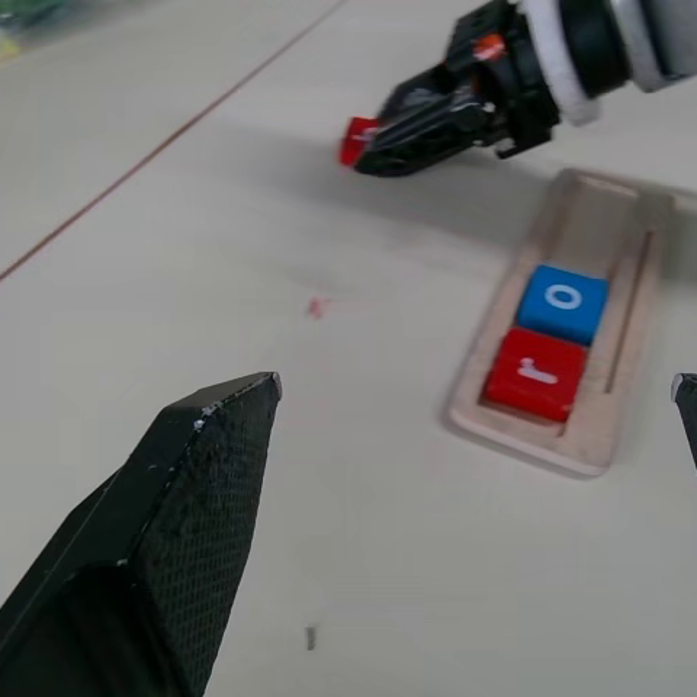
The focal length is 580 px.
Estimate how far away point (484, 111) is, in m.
0.25
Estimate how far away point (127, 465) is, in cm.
6.7
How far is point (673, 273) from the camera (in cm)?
25.2
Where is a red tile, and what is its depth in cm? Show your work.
Position in the image: (535, 376)
Endpoints: (495, 362), (576, 385)
Span in pixels = √((576 - 495)² + (385 - 362)²) = 84 px
Actual span ≈ 3.0 cm
Depth = focal length × actual span / span in pixels = 580 × 3.0 / 84 = 20.7 cm
